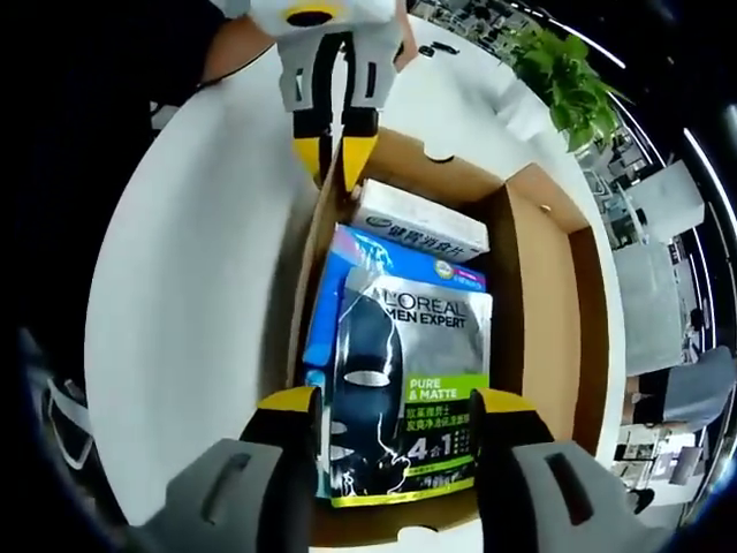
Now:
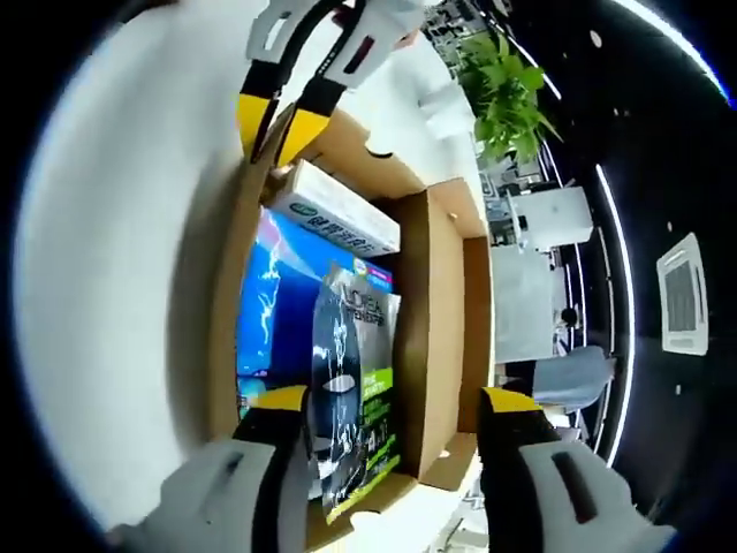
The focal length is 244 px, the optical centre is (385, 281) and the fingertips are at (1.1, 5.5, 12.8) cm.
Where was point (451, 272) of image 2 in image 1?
[553, 267]
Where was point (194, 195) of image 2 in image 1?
[285, 229]
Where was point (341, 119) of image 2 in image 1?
[394, 137]
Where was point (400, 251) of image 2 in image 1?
[490, 250]
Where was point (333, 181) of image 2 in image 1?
[407, 194]
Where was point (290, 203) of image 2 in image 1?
[365, 218]
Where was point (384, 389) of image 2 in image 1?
[459, 397]
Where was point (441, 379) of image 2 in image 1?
[546, 388]
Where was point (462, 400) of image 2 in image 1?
[577, 411]
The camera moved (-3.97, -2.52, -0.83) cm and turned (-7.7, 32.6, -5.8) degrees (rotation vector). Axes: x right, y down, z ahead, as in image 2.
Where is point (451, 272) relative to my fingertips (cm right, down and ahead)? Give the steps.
In image 1: (553, 267)
Lens distortion: too large to triangulate
Depth by eye ≈ 28.3 cm
Right of the camera ≈ 7.9 cm
Down from the camera ≈ -1.1 cm
From the fingertips = (right, down, depth) - fingertips = (7.9, -1.1, 28.3) - (1.1, 5.5, 12.8) = (6.8, -6.6, 15.5) cm
Is that point where the fingertips would close? no
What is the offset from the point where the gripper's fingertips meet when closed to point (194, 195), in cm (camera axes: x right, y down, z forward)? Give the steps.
In image 1: (285, 229)
Lens distortion: too large to triangulate
Depth by eye ≈ 13.5 cm
Right of the camera ≈ -14.7 cm
Down from the camera ≈ -6.6 cm
From the fingertips = (right, down, depth) - fingertips = (-14.7, -6.6, 13.5) - (1.1, 5.5, 12.8) = (-15.8, -12.1, 0.7) cm
Is that point where the fingertips would close? no
